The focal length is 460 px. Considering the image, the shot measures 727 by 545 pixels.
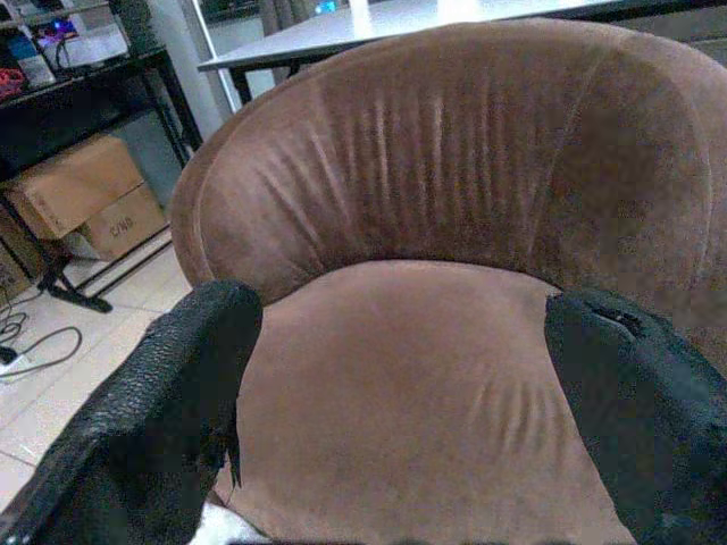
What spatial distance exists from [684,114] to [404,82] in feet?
1.345

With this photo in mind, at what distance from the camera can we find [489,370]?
586 millimetres

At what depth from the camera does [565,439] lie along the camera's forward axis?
19.83 inches

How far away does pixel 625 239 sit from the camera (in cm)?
54.4

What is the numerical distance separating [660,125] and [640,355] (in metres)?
0.569

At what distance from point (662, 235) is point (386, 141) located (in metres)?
0.447

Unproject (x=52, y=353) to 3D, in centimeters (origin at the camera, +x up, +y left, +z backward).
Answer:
(-25.8, 100.9, -147.2)

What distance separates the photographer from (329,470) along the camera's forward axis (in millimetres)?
529

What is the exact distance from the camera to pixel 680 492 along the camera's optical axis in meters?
0.063

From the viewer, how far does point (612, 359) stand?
0.079 m

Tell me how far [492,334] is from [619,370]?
58.6cm

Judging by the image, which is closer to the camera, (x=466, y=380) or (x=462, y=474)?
(x=462, y=474)

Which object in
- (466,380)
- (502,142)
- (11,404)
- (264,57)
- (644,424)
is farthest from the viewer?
(11,404)

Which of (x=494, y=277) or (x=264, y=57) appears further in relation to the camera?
(x=264, y=57)

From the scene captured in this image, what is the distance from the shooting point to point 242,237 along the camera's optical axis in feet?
2.558

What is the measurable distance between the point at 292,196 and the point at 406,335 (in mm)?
326

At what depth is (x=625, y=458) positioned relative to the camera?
0.074 m

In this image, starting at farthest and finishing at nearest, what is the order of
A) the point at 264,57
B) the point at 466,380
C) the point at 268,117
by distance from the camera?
the point at 264,57 > the point at 268,117 > the point at 466,380

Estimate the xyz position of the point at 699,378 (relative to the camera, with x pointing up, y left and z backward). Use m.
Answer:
(-0.015, -0.048, -0.067)

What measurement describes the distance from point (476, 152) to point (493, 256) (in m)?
0.175

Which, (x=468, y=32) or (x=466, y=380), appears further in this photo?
(x=468, y=32)

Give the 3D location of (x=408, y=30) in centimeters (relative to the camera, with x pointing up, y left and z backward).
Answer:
(47.7, -7.8, -90.5)

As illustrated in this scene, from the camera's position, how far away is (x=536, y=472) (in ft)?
1.578
